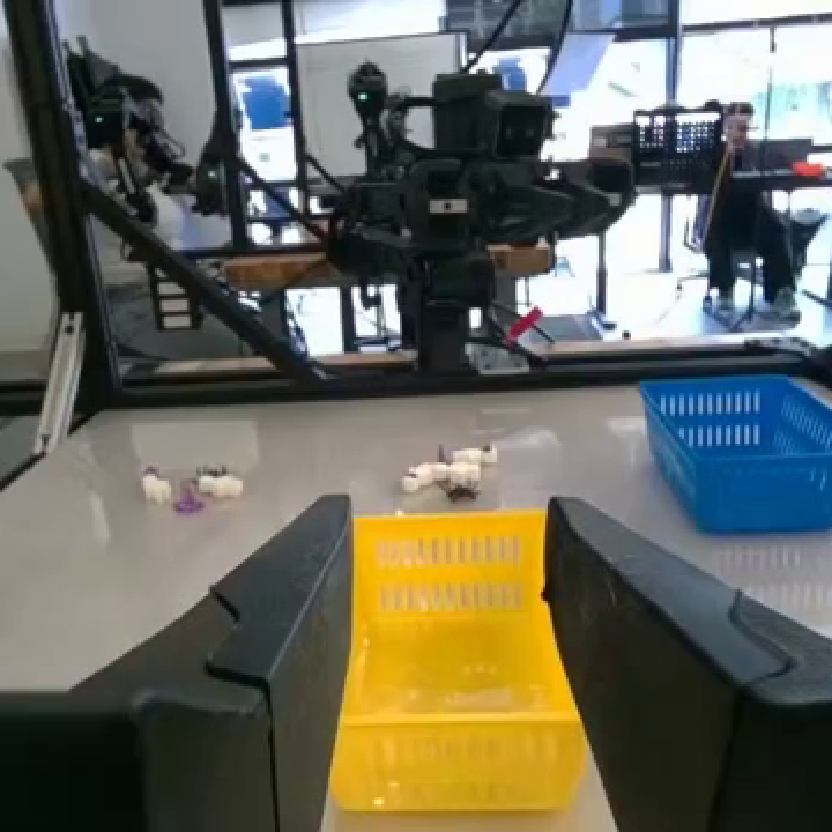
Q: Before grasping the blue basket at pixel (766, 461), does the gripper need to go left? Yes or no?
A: No.
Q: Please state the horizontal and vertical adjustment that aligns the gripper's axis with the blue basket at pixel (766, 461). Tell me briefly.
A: You'd move 20.4 centimetres right and 12.4 centimetres down.
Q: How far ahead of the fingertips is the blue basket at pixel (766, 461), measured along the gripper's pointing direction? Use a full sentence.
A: To be level with the blue basket at pixel (766, 461), the gripper must still advance 30.4 centimetres.
